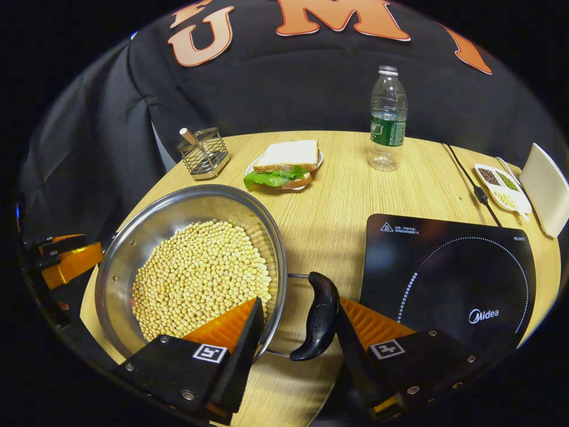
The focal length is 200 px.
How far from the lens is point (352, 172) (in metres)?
0.338

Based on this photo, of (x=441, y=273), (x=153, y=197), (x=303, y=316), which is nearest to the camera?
(x=441, y=273)

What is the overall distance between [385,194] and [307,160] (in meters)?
0.143

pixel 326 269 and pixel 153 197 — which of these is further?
pixel 153 197

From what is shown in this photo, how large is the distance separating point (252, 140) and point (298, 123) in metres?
0.189

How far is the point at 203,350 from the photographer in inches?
2.31

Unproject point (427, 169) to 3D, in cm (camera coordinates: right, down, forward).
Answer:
(28.5, -11.0, 30.9)

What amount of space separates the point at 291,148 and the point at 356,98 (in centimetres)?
32.5

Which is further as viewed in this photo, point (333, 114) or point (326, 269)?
point (333, 114)

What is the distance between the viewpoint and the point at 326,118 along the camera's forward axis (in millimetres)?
564

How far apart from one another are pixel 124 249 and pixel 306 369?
298 millimetres

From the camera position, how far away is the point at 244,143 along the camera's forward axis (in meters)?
0.560

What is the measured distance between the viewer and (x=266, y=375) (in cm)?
12.6

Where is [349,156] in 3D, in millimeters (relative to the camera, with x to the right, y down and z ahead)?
(137, -141, 384)

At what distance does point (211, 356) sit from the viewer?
0.055 m

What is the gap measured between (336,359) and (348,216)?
0.204 meters

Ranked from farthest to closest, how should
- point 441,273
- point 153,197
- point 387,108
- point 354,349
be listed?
point 153,197 → point 387,108 → point 441,273 → point 354,349

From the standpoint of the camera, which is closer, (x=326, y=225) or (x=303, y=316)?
(x=303, y=316)

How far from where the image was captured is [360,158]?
1.217 ft

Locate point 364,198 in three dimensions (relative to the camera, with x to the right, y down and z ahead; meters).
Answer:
(0.122, -0.029, 0.283)

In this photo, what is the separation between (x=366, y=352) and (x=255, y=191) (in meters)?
0.325

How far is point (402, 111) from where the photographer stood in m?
0.237

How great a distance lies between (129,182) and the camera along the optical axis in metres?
0.801
